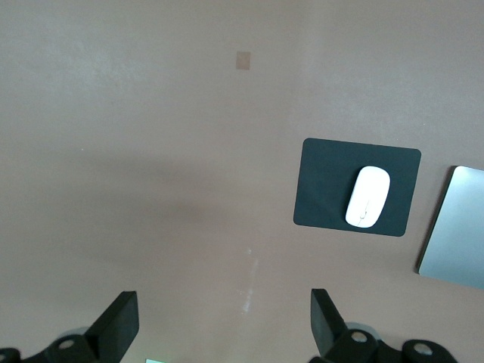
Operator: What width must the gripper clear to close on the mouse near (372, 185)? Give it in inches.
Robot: Something like 2.2 in.
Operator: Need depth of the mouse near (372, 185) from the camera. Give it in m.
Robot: 0.506 m.
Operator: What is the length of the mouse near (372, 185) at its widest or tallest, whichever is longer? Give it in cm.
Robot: 11.1 cm, roughly.
